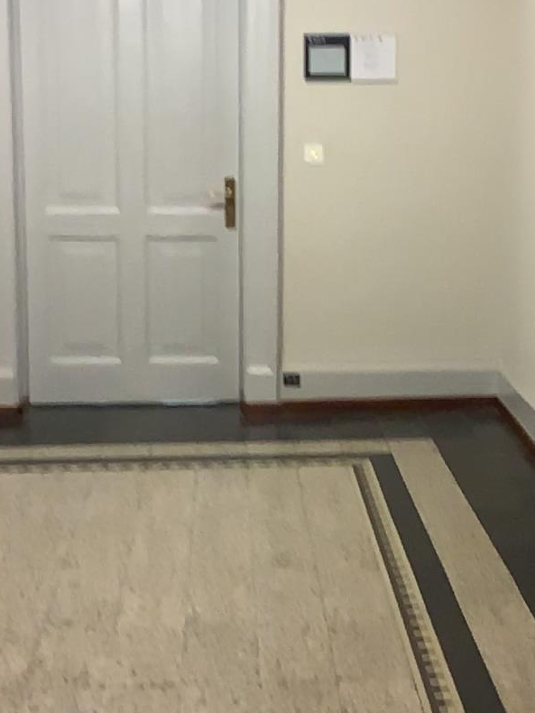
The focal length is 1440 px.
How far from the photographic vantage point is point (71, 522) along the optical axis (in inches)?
197

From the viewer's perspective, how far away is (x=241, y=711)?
3.55 meters

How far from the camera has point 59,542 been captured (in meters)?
4.79

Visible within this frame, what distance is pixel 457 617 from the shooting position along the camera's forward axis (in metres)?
4.13
